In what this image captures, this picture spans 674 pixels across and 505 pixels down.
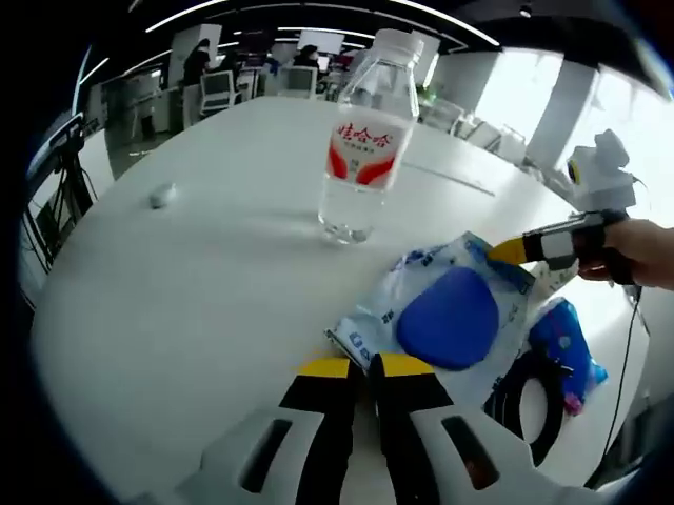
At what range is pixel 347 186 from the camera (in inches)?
6.01

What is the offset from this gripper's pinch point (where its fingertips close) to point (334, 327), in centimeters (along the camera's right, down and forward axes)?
(-1.3, -0.4, 2.0)

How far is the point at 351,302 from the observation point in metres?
0.160

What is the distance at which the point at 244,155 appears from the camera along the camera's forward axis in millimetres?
283

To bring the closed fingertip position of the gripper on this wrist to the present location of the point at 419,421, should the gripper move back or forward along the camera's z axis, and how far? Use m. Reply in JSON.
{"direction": "back", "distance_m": 0.070}

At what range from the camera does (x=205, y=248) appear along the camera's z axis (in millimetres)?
158

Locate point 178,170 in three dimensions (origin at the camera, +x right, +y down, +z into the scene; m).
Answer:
(-0.262, -0.128, 0.228)

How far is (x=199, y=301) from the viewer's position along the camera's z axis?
128 millimetres

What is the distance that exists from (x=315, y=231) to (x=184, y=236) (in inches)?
5.04

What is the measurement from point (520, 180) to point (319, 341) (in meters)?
0.963

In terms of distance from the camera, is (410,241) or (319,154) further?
(319,154)

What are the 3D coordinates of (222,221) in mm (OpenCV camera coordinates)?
(-130, -36, 183)

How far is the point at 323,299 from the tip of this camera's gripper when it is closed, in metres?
0.045

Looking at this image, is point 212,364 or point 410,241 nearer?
point 212,364

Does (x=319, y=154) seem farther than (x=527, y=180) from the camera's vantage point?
No

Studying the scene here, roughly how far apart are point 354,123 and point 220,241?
0.144m

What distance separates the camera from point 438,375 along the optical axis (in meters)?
0.126

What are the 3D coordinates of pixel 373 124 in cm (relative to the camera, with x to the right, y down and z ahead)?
(0.9, -8.2, 11.9)

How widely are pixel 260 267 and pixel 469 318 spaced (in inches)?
6.60

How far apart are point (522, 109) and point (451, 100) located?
7.706 ft

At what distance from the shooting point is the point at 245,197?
21.5 centimetres

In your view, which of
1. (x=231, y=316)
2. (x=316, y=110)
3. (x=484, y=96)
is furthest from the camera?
(x=484, y=96)

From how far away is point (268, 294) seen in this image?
14.8cm

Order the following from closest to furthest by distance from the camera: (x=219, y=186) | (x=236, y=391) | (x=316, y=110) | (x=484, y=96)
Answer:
1. (x=236, y=391)
2. (x=219, y=186)
3. (x=316, y=110)
4. (x=484, y=96)

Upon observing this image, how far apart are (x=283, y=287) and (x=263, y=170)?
0.185 m

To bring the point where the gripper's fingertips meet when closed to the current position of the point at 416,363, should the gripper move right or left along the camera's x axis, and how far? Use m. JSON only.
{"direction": "right", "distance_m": 0.031}

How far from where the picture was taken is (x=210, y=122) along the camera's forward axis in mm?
390
